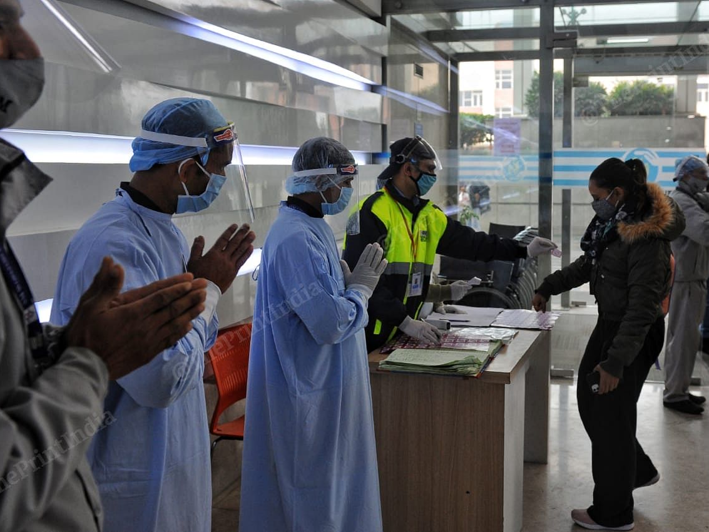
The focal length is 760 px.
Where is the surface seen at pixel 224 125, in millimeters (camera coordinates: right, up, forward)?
(-325, 351, 1885)

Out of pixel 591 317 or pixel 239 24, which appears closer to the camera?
pixel 239 24

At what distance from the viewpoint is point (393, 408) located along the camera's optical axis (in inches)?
117

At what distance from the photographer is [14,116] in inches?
37.8

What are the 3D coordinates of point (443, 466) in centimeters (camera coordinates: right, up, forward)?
(34, -77, 292)

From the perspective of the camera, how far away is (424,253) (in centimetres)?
332

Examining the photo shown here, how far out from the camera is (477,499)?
2888 millimetres

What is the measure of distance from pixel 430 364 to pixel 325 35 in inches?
89.7

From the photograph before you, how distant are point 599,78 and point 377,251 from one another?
3659mm

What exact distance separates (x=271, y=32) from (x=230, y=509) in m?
2.20

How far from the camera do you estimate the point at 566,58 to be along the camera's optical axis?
555cm

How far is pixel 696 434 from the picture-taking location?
4.50 m

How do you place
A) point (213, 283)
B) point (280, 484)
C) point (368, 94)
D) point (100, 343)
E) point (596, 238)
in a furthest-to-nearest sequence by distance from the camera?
1. point (368, 94)
2. point (596, 238)
3. point (280, 484)
4. point (213, 283)
5. point (100, 343)

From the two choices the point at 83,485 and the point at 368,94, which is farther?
the point at 368,94

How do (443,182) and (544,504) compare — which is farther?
(443,182)

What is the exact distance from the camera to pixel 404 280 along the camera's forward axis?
3.17 metres

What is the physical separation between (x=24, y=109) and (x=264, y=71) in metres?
2.58

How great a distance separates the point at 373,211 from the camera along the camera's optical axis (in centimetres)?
313

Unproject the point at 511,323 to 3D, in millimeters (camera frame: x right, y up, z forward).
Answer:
(734, -267, 3546)

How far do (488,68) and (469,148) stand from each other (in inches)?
24.1

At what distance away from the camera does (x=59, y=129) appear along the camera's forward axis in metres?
2.10

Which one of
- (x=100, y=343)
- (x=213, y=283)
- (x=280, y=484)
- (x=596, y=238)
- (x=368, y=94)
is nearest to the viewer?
(x=100, y=343)

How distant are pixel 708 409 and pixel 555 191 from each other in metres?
1.83
